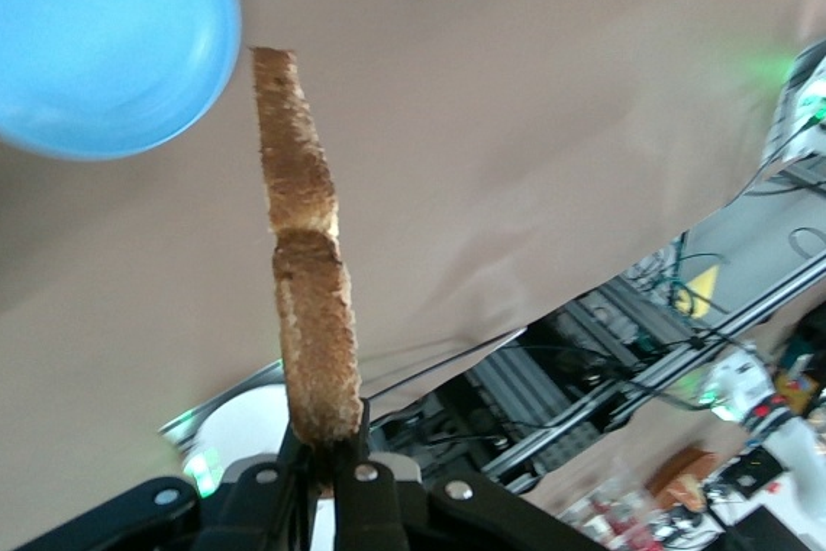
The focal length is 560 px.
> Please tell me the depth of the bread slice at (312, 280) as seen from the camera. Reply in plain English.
Along the camera's viewing axis, the bread slice at (312, 280) is 13.0 cm out.
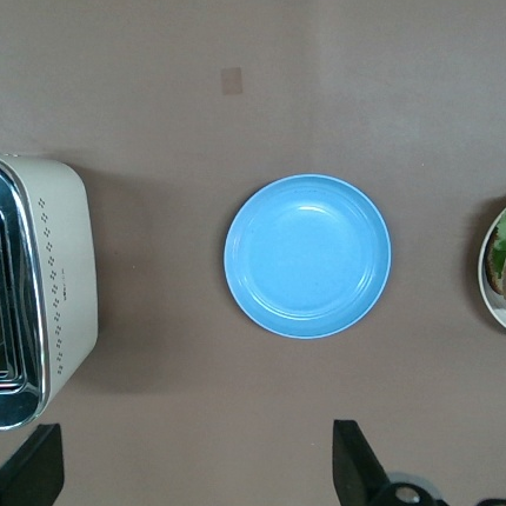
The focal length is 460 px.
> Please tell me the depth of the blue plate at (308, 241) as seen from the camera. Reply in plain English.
Along the camera's viewing axis, the blue plate at (308, 241) is 55.3 cm out.
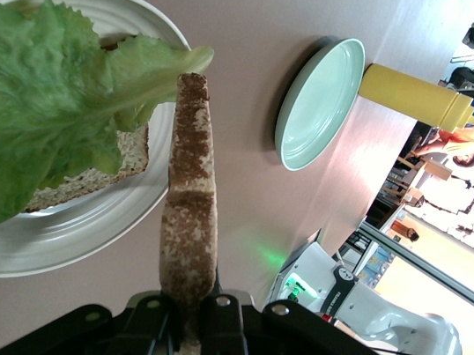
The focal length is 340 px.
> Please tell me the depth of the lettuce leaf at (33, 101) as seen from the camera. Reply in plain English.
Along the camera's viewing axis, the lettuce leaf at (33, 101) is 17.1 cm out.
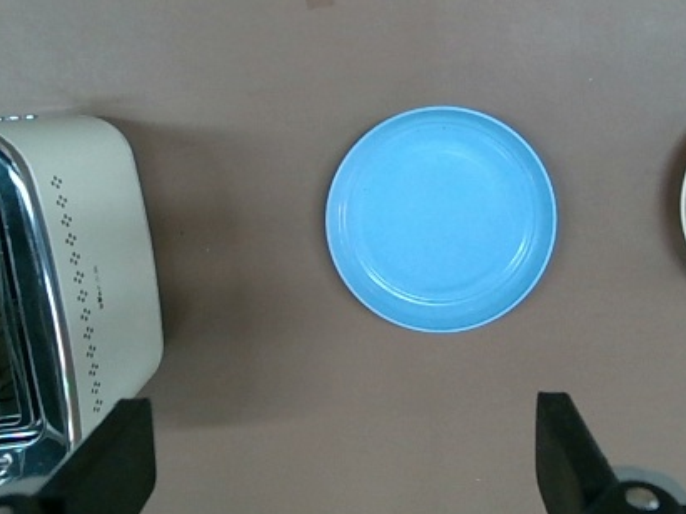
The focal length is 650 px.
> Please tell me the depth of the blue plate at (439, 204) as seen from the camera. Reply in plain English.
Along the camera's viewing axis, the blue plate at (439, 204) is 57.0 cm out.
